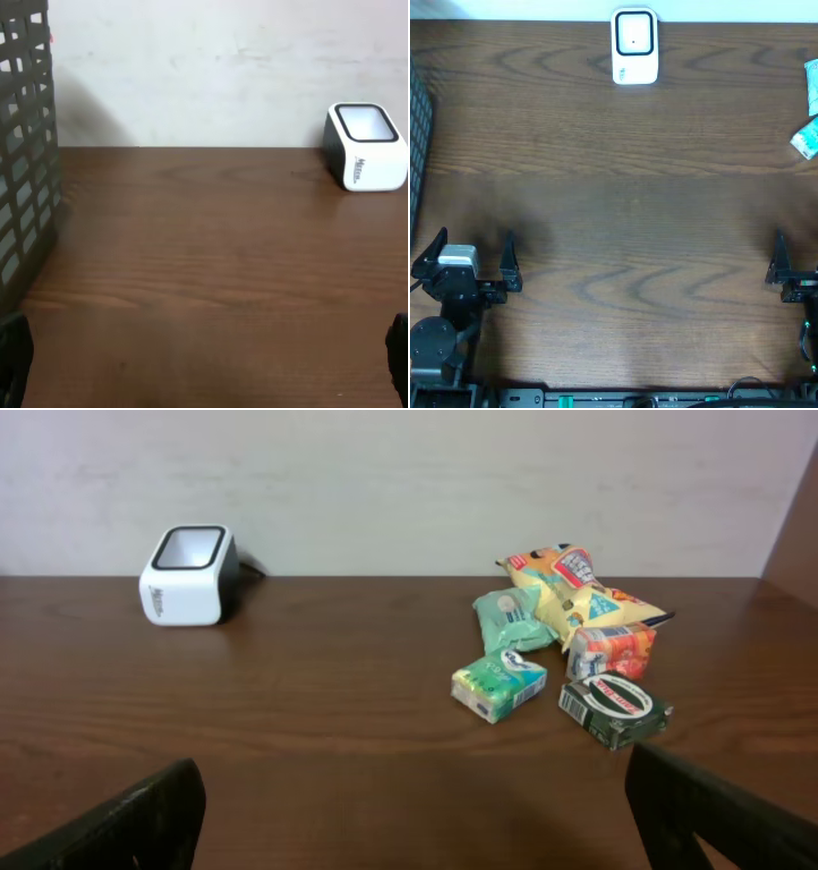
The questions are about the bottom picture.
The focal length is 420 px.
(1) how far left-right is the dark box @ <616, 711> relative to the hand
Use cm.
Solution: 16.7 centimetres to the right
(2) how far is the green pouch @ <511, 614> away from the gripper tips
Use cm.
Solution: Approximately 37.2 centimetres
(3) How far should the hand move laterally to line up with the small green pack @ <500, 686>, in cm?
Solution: 7.8 centimetres to the right
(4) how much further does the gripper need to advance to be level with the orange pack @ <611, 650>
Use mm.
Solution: Approximately 262 millimetres
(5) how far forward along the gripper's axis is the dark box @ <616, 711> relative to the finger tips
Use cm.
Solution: Approximately 20.4 centimetres
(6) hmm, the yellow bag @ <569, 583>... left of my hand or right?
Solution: Right
